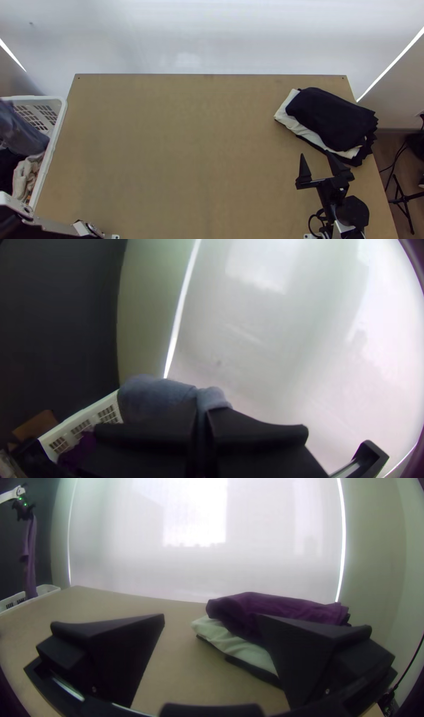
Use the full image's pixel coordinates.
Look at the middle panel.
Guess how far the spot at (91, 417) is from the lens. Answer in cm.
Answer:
43.2 centimetres
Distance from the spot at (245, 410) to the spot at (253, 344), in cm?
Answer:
30.0 centimetres
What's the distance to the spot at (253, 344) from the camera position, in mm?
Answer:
550 millimetres
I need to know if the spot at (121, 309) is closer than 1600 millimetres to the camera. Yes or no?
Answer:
yes
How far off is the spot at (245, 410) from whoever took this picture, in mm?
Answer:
652 millimetres
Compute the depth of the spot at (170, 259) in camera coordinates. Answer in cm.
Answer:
58.7 centimetres
